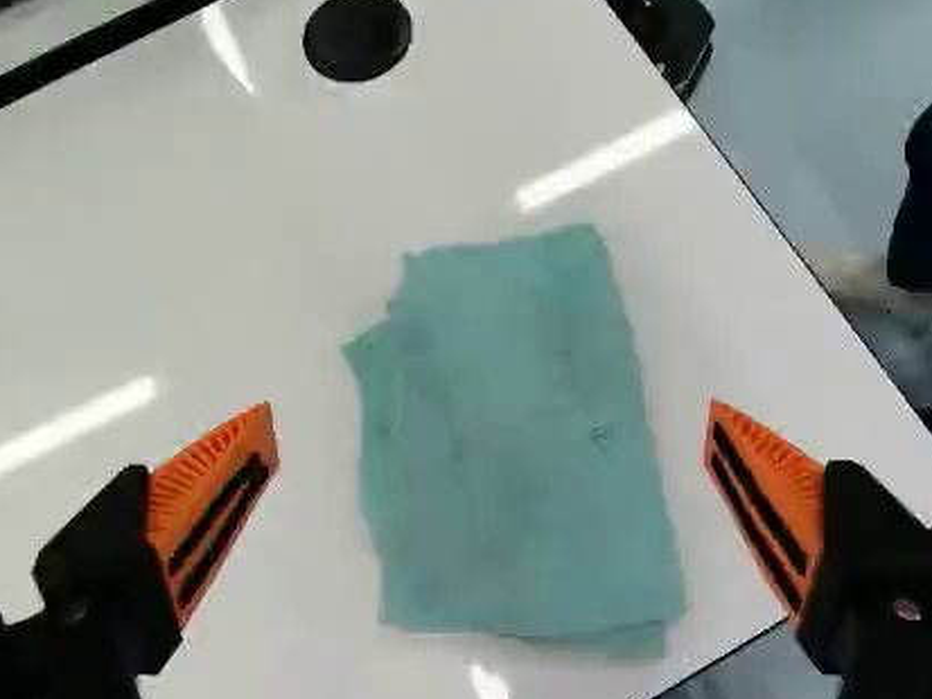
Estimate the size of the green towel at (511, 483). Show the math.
Actual size ≈ 24.6 cm
Opposite edges: (472, 243), (538, 642)
Apparent size = sqrt((538 - 472)^2 + (642 - 243)^2) = 404 px
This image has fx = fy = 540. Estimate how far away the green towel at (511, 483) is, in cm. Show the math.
Distance = focal length * actual size / apparent size = 540 * 24.6 / 404 = 32.9 cm
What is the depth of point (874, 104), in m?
1.23
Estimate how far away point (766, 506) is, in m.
0.14
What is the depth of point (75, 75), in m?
0.45
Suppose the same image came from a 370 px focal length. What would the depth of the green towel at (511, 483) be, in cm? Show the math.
Distance = focal length * actual size / apparent size = 370 * 24.6 / 404 = 22.5 cm
